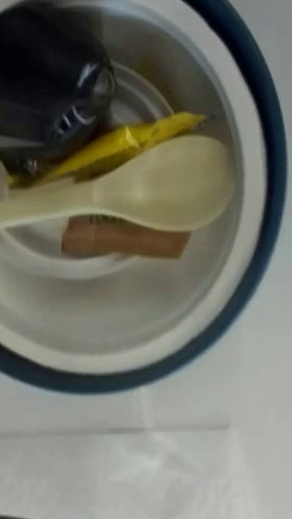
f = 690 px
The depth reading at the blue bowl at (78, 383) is 27.8 centimeters.
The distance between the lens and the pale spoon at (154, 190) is 26.1 centimeters.
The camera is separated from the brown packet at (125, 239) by 27.3 centimeters.
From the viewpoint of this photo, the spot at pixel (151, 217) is 26.0 centimeters away.
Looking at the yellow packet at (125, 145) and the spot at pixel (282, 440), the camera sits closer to the yellow packet at (125, 145).
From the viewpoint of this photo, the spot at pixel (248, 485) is 32.7 centimeters away.
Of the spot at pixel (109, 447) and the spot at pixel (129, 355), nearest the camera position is the spot at pixel (129, 355).
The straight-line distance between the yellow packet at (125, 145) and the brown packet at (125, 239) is 3.8 centimeters.
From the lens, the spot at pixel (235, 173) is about 25.0 centimeters away.
